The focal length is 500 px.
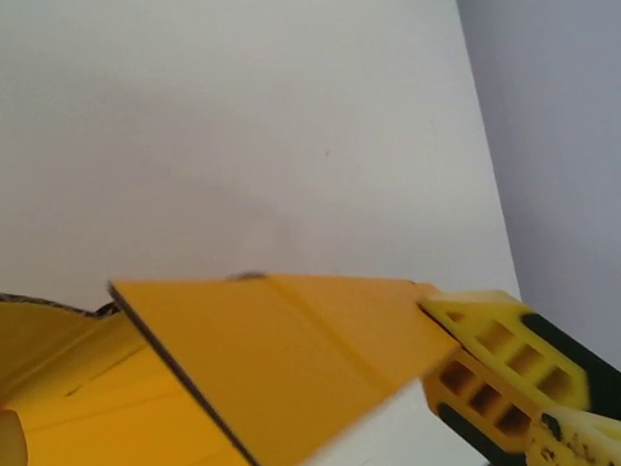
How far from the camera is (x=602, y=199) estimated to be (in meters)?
0.63

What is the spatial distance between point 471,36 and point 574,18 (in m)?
0.12

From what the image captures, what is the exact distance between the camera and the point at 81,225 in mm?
232

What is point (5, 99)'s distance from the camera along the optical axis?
8.46 inches

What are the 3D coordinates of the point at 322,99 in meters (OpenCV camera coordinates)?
(0.009, -0.106, 0.405)

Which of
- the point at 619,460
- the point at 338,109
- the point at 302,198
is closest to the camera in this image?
the point at 619,460

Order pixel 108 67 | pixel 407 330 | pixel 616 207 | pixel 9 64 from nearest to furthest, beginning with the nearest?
1. pixel 407 330
2. pixel 9 64
3. pixel 108 67
4. pixel 616 207

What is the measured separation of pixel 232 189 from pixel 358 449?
0.677 ft

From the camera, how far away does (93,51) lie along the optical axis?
253 mm

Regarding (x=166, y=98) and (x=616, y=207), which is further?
(x=616, y=207)

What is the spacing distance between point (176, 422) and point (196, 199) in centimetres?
12.3

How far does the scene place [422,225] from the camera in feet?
1.63

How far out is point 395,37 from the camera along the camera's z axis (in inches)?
20.66

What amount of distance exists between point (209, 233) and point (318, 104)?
0.528ft

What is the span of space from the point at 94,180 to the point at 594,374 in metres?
0.23

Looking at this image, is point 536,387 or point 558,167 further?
point 558,167

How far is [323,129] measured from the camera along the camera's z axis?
0.40 meters

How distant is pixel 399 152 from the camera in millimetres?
486

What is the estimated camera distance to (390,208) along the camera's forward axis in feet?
1.49

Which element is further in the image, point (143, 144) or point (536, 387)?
point (143, 144)

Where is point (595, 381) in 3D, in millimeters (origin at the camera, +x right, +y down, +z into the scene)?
(99, 52, 181)

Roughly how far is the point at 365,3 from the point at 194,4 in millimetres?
224

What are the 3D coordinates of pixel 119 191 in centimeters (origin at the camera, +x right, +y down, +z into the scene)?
(-9.8, -2.1, 25.1)
